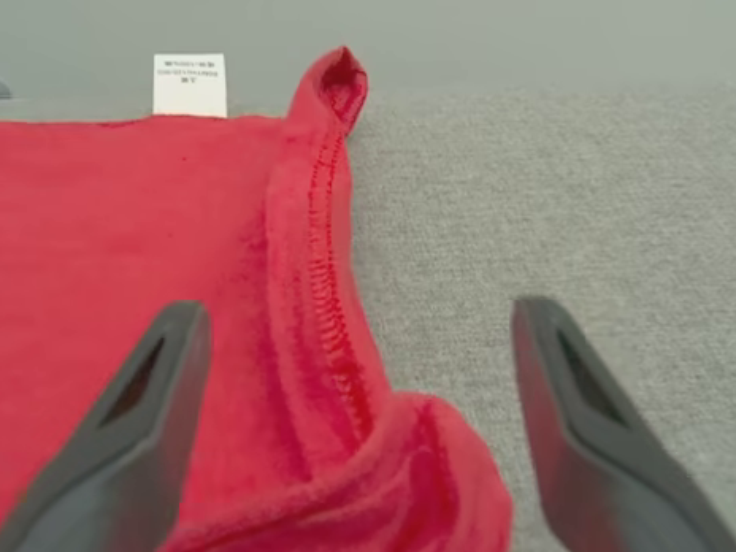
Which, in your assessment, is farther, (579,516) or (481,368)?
(481,368)

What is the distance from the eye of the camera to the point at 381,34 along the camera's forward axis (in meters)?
0.618

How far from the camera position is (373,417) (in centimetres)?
14.3

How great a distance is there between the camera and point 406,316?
0.200 metres

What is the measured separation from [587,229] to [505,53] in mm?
443

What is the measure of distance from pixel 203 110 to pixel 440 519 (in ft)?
0.636

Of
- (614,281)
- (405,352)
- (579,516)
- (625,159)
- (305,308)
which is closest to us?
(579,516)

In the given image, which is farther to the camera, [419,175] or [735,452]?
[419,175]

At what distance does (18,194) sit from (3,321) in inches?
2.34

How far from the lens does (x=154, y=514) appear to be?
84 mm

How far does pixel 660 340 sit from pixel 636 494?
13.0cm

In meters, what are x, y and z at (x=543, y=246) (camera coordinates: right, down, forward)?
(0.050, -0.008, 0.229)

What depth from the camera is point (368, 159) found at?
26.4cm

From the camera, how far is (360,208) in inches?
9.43

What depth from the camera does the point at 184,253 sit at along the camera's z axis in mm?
209

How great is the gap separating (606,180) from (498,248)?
60 millimetres

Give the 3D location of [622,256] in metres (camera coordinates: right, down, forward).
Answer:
(0.073, -0.005, 0.227)

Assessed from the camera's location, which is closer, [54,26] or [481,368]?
[481,368]

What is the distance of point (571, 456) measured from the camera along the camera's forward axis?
3.34 inches

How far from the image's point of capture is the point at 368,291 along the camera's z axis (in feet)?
0.682

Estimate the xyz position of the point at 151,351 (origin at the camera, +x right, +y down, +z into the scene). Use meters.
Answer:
(-0.027, 0.009, 0.096)

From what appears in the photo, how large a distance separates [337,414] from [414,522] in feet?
0.112

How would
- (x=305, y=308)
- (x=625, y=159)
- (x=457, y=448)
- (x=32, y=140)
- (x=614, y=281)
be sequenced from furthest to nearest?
(x=625, y=159) → (x=32, y=140) → (x=614, y=281) → (x=305, y=308) → (x=457, y=448)
